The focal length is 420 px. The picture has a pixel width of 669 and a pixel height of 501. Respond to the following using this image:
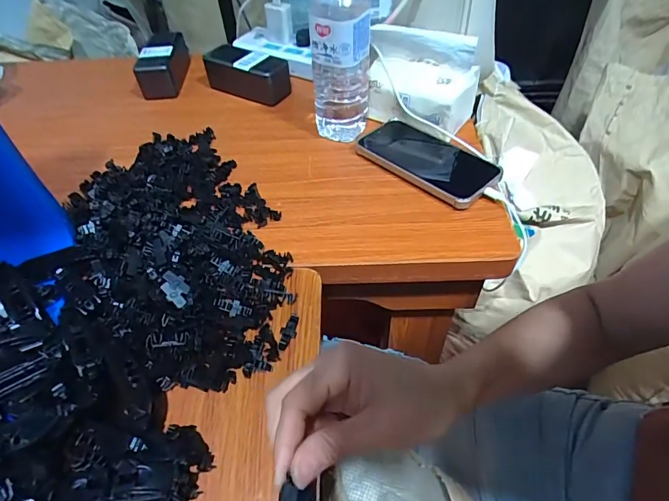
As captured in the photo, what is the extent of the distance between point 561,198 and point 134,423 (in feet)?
2.108

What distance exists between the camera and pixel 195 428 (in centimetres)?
31.3

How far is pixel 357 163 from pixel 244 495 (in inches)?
14.86

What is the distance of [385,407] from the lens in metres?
0.217

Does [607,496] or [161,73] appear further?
[161,73]

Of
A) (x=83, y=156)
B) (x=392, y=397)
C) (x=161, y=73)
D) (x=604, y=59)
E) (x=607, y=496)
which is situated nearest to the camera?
(x=392, y=397)

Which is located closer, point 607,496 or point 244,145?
point 607,496

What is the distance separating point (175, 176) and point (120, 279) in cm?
16.2

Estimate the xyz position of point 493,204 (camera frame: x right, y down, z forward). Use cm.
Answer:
(17.4, -4.9, 46.3)

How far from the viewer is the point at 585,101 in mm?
1075

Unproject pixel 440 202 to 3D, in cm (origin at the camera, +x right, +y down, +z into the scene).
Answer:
(11.8, -5.3, 47.0)

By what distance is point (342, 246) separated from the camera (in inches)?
17.17

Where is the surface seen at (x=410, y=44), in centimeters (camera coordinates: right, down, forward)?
(9.1, -24.4, 51.0)

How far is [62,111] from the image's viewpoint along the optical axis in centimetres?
62.4

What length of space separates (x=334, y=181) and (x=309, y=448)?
34.4cm

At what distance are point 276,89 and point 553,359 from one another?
1.654ft

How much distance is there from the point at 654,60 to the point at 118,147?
1342 mm

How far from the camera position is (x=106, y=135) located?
58.7 centimetres

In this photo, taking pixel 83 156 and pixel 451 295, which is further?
pixel 83 156

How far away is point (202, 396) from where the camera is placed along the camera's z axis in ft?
1.086

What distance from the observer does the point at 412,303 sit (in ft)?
1.654

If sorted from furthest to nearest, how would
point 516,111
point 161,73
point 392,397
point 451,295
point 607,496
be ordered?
1. point 516,111
2. point 161,73
3. point 451,295
4. point 607,496
5. point 392,397

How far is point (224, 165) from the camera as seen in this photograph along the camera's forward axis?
20.48 inches
